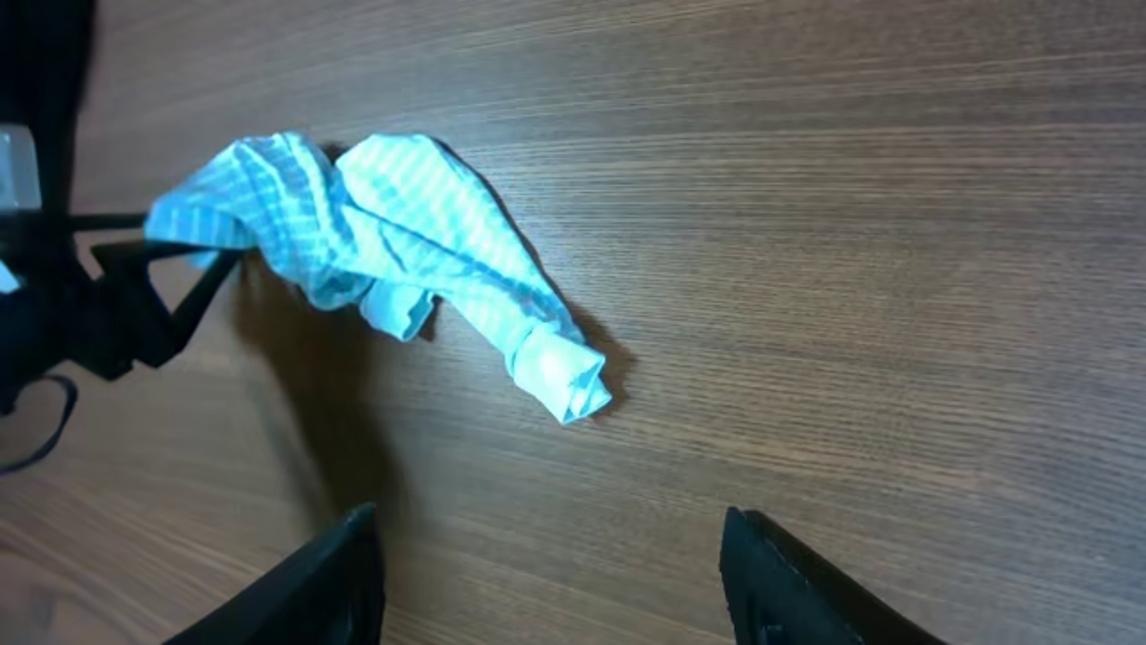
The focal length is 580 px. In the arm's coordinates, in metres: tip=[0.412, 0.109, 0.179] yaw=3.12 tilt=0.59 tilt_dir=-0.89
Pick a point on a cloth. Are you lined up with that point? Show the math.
Cloth: pixel (380, 226)
Where the gripper would land: (732, 402)
Gap right in the picture ≈ -0.189 m
Gap up in the picture ≈ 0.089 m
Picture right, in the arm's axes = (cos(yaw), sin(yaw)) = (cos(3.12), sin(3.12)) = (-1.000, 0.022)
Picture up, in the arm's axes = (-sin(yaw), cos(yaw)) = (-0.022, -1.000)
Move = gap right × picture right + gap up × picture up = -0.189 × (-1.000, 0.022) + 0.089 × (-0.022, -1.000) = (0.187, -0.093) m
Target = tip + move = (0.412, 0.109) + (0.187, -0.093) = (0.599, 0.016) m
Length of the move = √(0.187² + (-0.093)²) = 0.209 m
Lined up (within 0.02 m)? 0.209 ≥ 0.02, so no
